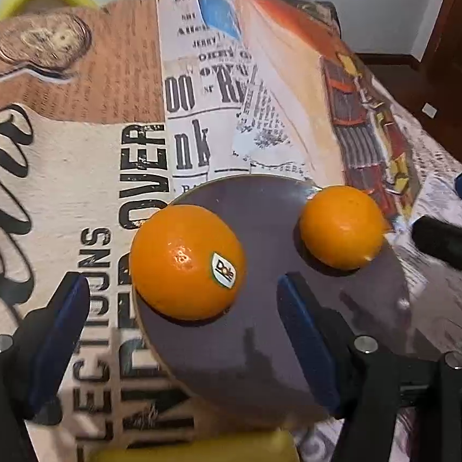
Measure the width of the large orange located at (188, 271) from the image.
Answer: Approximately 0.065 m.
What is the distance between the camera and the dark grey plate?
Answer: Approximately 0.179 m.
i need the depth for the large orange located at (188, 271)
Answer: Approximately 0.165 m.
